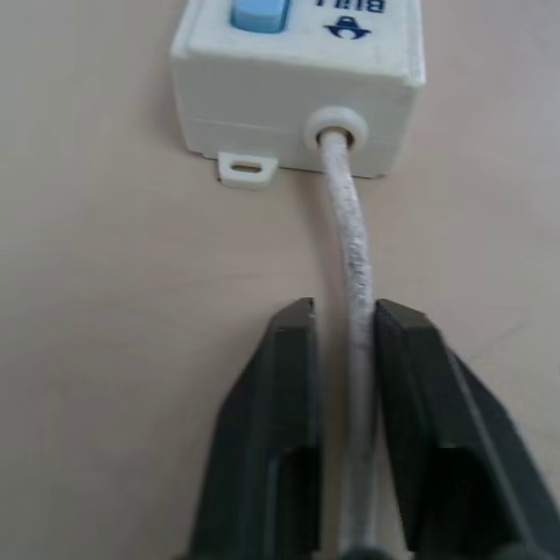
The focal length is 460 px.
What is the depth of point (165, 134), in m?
0.130
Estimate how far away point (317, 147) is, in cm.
11.4
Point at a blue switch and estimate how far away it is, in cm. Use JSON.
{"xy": [257, 16], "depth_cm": 10.0}
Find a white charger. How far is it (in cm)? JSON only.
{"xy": [272, 72], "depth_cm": 10.1}
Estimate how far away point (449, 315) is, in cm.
10.7
